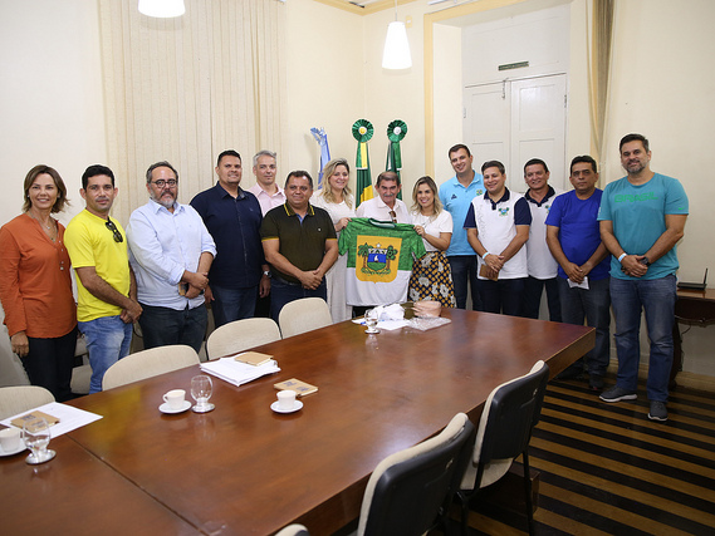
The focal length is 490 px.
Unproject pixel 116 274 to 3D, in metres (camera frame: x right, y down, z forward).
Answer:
(-1.53, 0.04, 3.08)

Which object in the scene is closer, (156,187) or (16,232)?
(16,232)

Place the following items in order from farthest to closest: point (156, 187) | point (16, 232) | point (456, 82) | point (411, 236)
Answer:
point (456, 82) > point (411, 236) > point (156, 187) > point (16, 232)

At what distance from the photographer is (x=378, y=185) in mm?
4423

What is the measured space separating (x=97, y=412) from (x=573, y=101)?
500 cm

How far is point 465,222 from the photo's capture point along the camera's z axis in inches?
184

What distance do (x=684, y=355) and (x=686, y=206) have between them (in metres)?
1.63

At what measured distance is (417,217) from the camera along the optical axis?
14.6 feet

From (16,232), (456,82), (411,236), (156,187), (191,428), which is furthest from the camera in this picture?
(456,82)

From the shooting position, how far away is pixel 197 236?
11.6 ft

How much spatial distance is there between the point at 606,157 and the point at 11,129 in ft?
16.7

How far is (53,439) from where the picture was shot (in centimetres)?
162

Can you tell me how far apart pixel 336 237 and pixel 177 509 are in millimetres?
3061

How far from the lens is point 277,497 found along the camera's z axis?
1291mm

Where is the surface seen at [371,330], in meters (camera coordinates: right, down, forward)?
(0.08, 0.37, 2.92)

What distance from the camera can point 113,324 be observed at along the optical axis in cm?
308

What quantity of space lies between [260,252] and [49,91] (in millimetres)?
2056

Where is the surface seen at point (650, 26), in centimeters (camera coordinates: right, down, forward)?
(261, -215, 449)

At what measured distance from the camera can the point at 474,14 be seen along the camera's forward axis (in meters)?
5.61

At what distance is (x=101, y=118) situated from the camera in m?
4.07

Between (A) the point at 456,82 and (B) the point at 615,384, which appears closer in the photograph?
(B) the point at 615,384

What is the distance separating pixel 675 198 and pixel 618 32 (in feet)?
6.46

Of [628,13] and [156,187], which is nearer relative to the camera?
[156,187]
